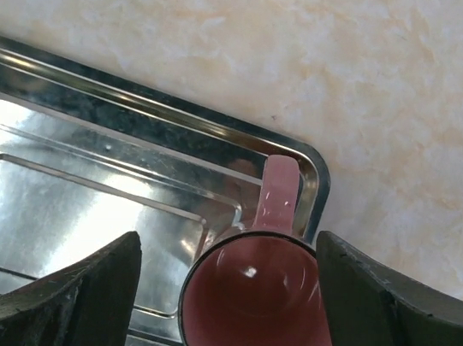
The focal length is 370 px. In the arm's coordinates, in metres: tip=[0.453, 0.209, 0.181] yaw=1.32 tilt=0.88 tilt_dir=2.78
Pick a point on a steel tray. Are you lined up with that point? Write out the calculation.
Steel tray: pixel (39, 157)
Spot straight below the gripper: (206, 211)
Error right in the picture: about -0.130 m
Error up in the picture: about 0.042 m
Picture right, in the arm's axes = (cos(yaw), sin(yaw)) = (cos(1.32), sin(1.32)) = (0.248, 0.969)
Picture up, in the arm's axes = (-sin(yaw), cos(yaw)) = (-0.969, 0.248)
Move = error right * picture right + error up * picture up = -0.130 * (0.248, 0.969) + 0.042 * (-0.969, 0.248) = (-0.073, -0.116) m
New position = tip + move = (0.453, 0.209) + (-0.073, -0.116) = (0.380, 0.093) m
Length of the move = sqrt((-0.073)^2 + (-0.116)^2) = 0.137 m
Lined up (within 0.02 m)? 0.137 >= 0.02, so no
